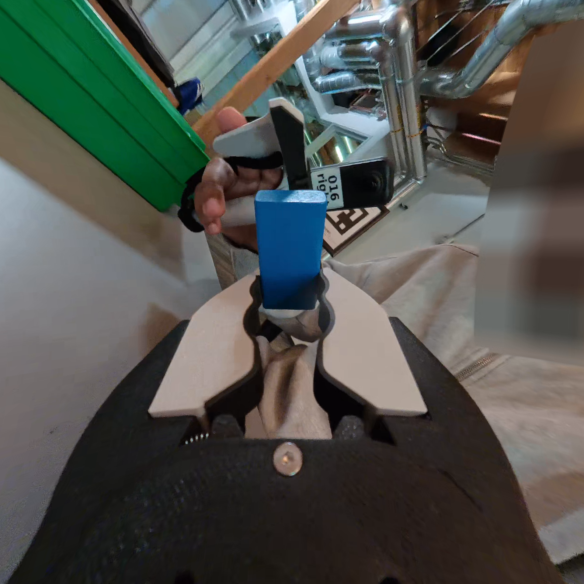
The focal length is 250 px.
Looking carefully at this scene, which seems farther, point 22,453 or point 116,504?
point 22,453

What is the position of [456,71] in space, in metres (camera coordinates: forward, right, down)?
(2.050, 1.373, -1.849)

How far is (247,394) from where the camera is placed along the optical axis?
0.07 m

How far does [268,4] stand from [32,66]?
18.411ft

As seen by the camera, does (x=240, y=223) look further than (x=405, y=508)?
Yes

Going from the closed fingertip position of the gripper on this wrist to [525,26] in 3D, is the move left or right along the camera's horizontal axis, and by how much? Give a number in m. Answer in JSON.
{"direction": "right", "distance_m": 1.401}

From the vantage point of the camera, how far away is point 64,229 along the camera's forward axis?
17.6 centimetres

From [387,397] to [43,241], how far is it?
213 mm

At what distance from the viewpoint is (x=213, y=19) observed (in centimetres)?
483.7

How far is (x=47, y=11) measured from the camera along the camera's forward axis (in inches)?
8.39

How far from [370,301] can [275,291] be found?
0.05m

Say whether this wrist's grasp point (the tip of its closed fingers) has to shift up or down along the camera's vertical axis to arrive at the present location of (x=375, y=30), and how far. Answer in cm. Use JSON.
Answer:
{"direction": "up", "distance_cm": 217.4}

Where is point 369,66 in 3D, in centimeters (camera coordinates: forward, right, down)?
(254.0, 79.9, -234.1)

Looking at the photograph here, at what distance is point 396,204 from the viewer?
303.3 cm

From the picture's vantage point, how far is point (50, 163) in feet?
0.69

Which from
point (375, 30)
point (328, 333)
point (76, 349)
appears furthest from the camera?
point (375, 30)

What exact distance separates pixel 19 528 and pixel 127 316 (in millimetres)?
114

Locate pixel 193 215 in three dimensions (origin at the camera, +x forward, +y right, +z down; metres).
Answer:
(0.231, -0.092, -0.072)

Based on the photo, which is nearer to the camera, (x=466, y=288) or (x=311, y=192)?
(x=311, y=192)

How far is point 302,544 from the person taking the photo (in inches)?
1.56

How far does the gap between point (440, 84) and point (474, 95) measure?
1.516 feet

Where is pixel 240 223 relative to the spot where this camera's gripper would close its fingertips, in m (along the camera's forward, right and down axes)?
(0.077, -0.045, -0.053)

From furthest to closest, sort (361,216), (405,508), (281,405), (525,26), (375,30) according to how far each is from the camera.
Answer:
(375,30)
(525,26)
(361,216)
(281,405)
(405,508)

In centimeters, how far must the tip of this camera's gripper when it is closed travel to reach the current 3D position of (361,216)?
92.0

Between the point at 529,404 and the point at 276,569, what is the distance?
32.2cm

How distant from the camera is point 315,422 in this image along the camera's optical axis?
0.987ft

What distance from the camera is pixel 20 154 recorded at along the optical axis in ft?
0.62
